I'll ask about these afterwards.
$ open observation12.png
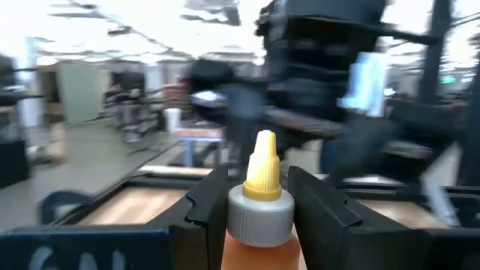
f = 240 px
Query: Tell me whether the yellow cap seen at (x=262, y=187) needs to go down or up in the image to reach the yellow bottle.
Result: Down
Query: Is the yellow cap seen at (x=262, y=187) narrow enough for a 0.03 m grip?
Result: Yes
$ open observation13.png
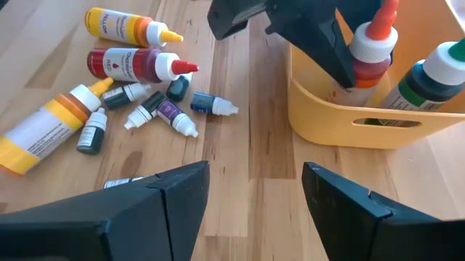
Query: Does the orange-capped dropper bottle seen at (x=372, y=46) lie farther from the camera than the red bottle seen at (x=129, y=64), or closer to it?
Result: Closer
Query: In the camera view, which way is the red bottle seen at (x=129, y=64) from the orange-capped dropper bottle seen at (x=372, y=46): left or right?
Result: Left
